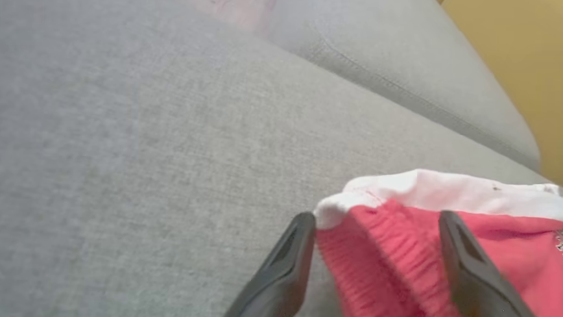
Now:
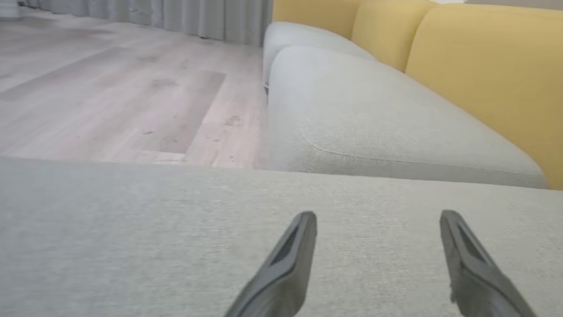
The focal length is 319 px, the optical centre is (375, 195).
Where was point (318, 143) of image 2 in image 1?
[331, 39]
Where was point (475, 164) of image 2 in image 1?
[484, 126]
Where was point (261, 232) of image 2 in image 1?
[242, 104]
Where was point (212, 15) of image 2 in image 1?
out of view
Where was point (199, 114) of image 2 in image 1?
out of view
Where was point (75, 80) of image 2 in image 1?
out of view
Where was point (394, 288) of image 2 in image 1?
hidden
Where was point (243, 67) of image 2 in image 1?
out of view
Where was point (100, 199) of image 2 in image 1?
out of view
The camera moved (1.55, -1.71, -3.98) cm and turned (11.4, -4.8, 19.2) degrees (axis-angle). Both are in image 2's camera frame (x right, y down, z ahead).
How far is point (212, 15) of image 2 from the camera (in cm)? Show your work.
In image 1: out of view, so can't triangulate
Depth ≈ 291.1 cm
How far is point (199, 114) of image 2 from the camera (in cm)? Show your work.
In image 1: out of view, so can't triangulate
Depth ≈ 134.3 cm
